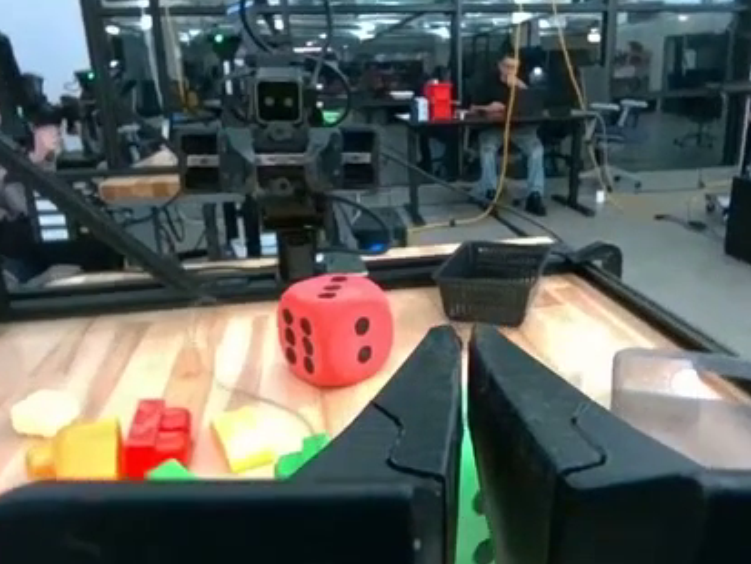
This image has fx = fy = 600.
What is the Euclidean distance from the gripper fingertips to the pink-red die? 40.1 centimeters
